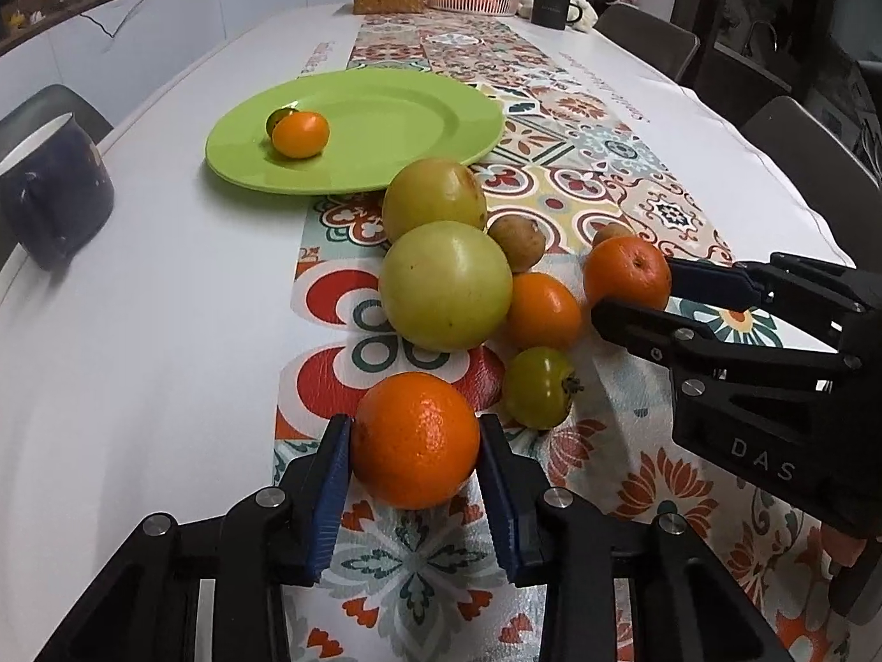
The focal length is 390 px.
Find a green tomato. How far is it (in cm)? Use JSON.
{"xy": [538, 389], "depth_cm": 12.7}
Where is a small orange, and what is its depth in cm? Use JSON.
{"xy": [300, 133], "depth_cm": 22.4}
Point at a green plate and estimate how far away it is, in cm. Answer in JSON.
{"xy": [418, 114], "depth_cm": 28.6}
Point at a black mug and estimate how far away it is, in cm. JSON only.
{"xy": [552, 5], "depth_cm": 63.0}
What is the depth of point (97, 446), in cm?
12.8
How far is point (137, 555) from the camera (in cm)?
5.2
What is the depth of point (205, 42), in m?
1.21
